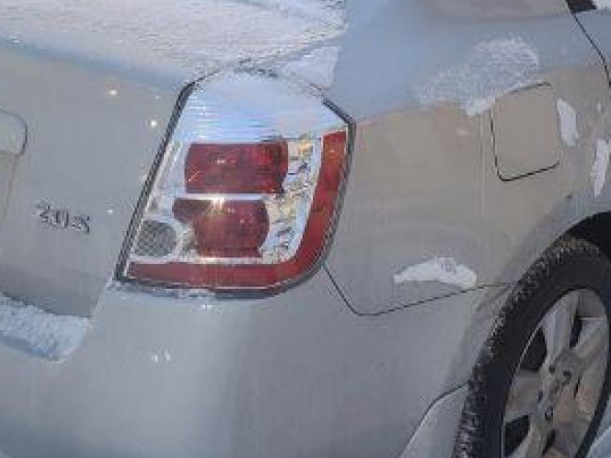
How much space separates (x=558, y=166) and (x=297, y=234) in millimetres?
735

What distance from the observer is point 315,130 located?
66.0 inches

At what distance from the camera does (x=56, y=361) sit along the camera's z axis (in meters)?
1.82

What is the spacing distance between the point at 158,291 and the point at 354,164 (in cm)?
41

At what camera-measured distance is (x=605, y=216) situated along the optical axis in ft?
7.81

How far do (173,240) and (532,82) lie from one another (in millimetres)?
863

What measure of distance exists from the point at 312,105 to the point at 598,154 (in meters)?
0.87

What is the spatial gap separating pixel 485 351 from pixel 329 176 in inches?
25.4

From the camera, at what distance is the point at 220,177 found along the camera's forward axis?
1.67 meters

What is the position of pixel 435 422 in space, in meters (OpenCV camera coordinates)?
(0.27, 0.40, 2.03)

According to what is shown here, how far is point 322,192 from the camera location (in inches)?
67.1

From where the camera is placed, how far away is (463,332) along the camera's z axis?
6.56 ft

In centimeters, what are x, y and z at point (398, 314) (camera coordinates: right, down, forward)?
(18, 16, 186)

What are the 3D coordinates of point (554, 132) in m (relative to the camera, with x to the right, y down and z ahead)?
(0.56, -0.21, 2.10)

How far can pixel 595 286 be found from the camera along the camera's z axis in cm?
239

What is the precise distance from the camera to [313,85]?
1.73 meters

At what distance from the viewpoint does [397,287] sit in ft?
6.04
